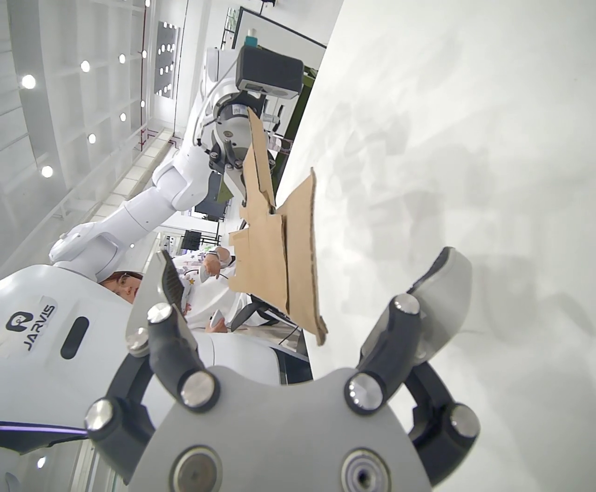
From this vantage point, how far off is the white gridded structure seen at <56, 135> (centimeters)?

338.4 cm.

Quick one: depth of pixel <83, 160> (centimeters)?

409.2 cm.

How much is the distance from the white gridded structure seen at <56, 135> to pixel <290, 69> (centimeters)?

530.4 cm.

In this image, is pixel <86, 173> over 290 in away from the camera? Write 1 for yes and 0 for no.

0

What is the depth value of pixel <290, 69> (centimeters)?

22.0 cm.

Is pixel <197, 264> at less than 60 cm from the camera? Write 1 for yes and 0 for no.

0

